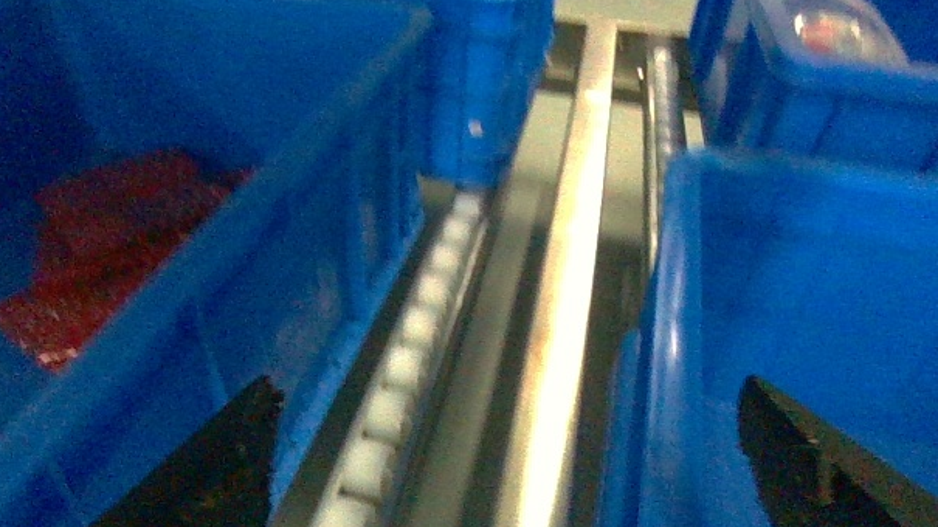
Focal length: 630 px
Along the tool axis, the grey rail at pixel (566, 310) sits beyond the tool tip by 28 cm.
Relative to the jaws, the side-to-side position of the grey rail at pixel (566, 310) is 7 cm to the right.
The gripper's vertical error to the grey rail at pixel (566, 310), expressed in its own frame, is 18 cm down.
